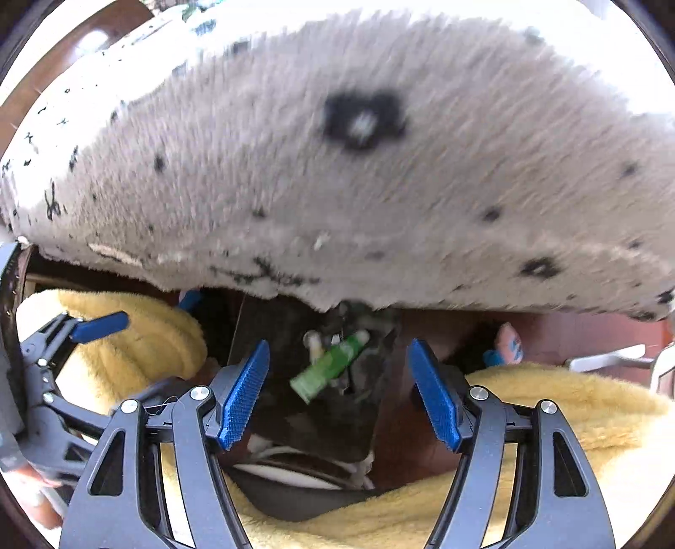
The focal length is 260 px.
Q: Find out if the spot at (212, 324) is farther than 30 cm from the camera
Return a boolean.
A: True
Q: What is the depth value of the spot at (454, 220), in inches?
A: It's roughly 3.9 in from the lens.
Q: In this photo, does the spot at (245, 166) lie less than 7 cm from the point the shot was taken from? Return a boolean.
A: False
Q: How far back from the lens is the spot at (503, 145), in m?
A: It's roughly 0.066 m from the lens.
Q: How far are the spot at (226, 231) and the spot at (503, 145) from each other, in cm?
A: Somewhere around 14.2 cm.
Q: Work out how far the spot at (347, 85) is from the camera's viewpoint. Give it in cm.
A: 6.7 cm, roughly.
